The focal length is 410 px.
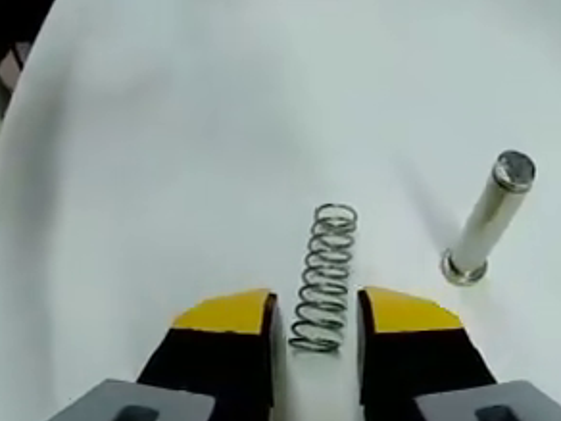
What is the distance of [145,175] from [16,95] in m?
0.14

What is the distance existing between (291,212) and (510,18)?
20.2cm

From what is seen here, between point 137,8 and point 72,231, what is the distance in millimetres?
201

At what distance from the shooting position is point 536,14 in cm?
21.9

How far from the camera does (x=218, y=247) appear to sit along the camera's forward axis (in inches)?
6.01

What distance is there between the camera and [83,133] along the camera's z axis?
19.8 cm

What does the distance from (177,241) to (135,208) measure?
27 mm

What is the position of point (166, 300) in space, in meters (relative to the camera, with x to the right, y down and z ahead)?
(-0.041, 0.034, 0.142)

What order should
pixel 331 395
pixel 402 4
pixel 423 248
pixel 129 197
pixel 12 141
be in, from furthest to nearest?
pixel 402 4
pixel 12 141
pixel 129 197
pixel 423 248
pixel 331 395

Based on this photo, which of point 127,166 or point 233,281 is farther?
point 127,166

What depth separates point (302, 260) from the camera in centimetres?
14.6

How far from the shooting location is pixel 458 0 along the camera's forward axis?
235 mm

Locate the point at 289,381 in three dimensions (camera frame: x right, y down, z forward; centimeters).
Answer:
(0.2, 5.5, 12.2)

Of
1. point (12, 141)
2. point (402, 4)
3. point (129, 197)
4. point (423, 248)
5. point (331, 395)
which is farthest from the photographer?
point (402, 4)

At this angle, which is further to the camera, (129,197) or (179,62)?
(179,62)

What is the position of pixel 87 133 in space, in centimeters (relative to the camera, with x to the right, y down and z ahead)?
(-10.3, -3.6, 19.8)

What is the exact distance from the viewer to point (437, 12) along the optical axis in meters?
0.23

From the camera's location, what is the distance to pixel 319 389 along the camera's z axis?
119mm

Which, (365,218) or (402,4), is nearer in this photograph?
(365,218)

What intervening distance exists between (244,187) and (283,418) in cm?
9.2

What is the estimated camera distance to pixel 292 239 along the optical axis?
5.95 inches

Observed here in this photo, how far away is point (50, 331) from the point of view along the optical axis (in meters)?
0.14

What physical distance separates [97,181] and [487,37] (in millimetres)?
231
